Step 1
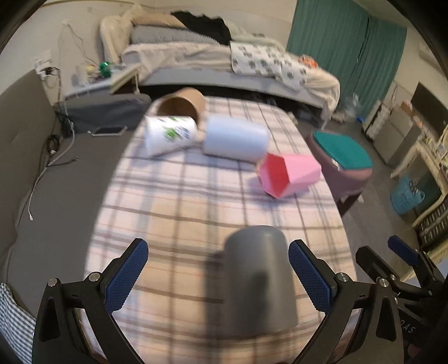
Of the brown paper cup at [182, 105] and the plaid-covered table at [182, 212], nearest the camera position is the plaid-covered table.
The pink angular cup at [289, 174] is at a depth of 8 inches.
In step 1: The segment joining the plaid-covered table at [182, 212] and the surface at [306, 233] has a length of 7 inches.
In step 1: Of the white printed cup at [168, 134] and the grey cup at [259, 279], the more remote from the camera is the white printed cup.
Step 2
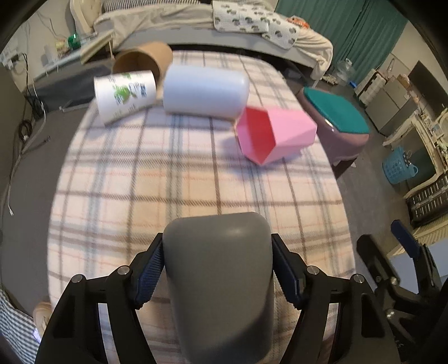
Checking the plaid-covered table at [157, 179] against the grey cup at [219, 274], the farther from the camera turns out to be the plaid-covered table.
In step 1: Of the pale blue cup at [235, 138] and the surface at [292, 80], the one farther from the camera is the surface at [292, 80].
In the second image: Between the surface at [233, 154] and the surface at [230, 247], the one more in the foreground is the surface at [230, 247].
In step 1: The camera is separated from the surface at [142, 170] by 10 inches.
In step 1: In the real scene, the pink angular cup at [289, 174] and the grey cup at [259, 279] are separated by 6 inches, point to point.
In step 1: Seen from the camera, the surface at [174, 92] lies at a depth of 53 inches.
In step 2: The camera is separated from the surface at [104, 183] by 7 inches.
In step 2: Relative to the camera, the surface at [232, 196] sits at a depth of 7 inches.
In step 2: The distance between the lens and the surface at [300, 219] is 7 inches.
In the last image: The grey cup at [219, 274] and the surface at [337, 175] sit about 31 inches from each other.
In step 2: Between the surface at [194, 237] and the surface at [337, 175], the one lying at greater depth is the surface at [337, 175].
